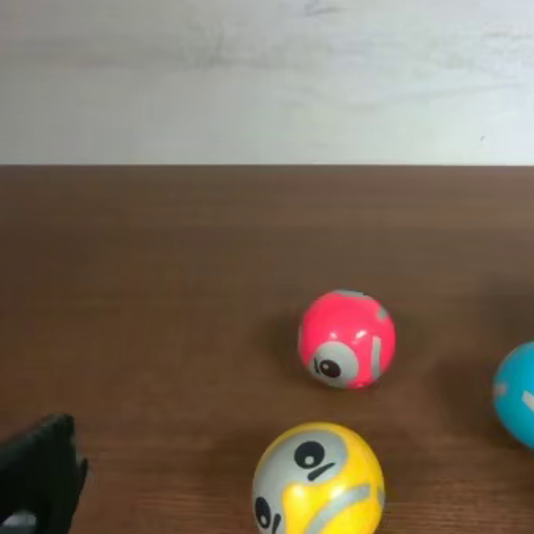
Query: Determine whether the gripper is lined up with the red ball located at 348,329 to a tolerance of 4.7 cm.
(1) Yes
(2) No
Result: 2
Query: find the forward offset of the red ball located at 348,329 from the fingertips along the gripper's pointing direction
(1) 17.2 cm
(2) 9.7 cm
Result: 1
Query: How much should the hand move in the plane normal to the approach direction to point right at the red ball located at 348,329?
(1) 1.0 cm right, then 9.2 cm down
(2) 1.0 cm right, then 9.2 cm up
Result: 1
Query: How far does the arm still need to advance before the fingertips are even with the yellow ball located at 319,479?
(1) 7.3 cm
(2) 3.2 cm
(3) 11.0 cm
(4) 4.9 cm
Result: 1
